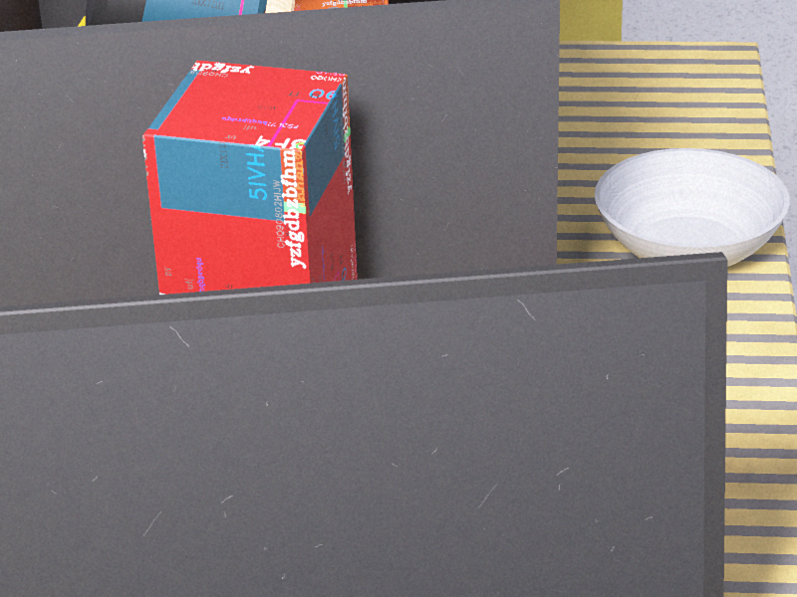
nearer of the bowl @ 691,203 and the spot at 114,391	the spot at 114,391
nearer of the spot at 36,102 and the spot at 340,504	the spot at 340,504
the spot at 132,78 observed depth	41.2 inches
camera proximity the spot at 774,322 vs the spot at 243,279	the spot at 243,279
point-to-point distance the bowl @ 691,203–the spot at 132,78	15.6 inches
